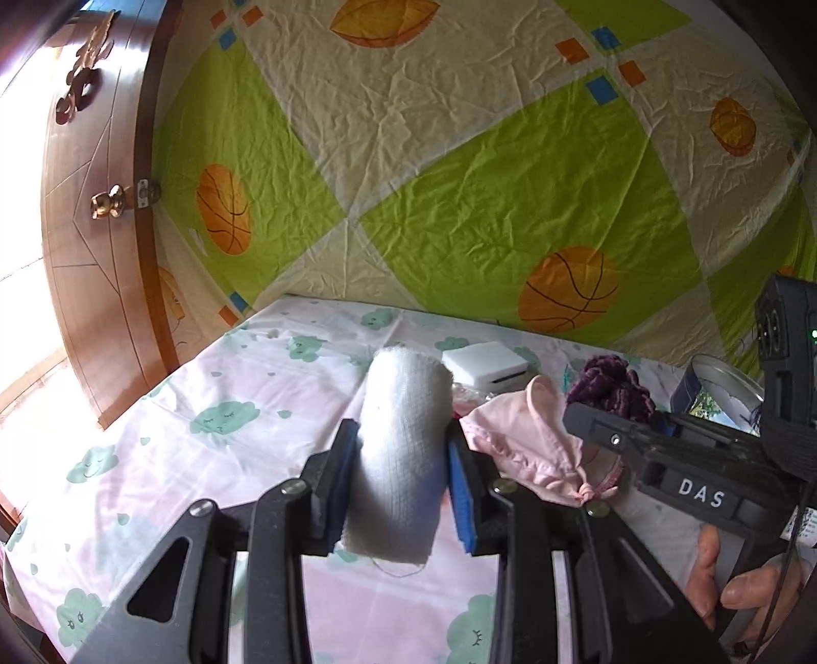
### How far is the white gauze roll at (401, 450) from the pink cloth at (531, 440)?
14.7 centimetres

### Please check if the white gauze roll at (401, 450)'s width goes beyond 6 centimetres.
No

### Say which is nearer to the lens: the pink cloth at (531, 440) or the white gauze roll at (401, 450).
The white gauze roll

